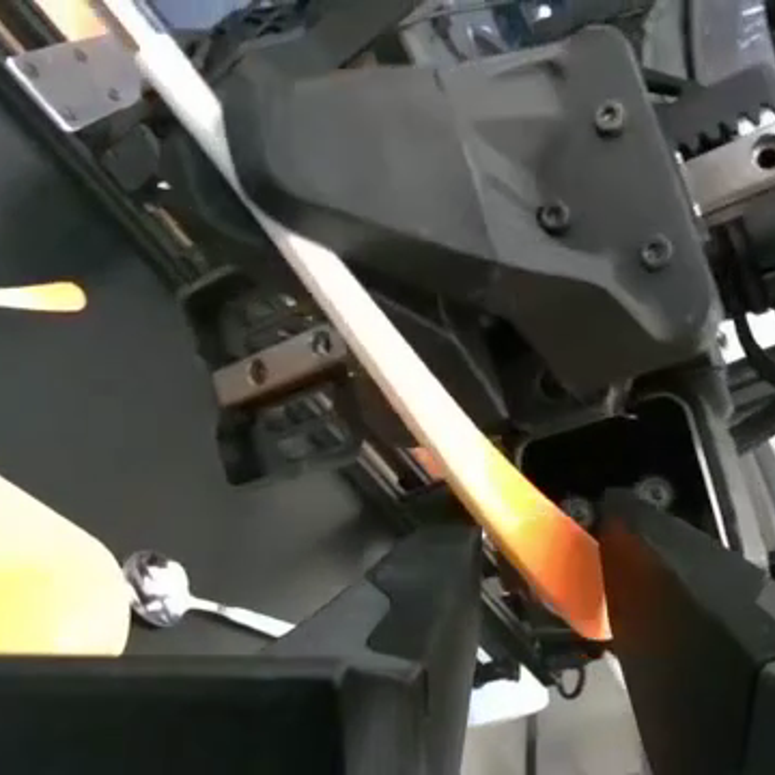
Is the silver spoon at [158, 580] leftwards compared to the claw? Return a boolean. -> true
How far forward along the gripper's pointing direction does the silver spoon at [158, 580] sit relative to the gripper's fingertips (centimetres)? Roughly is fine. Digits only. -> 22
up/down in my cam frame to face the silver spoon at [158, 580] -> down
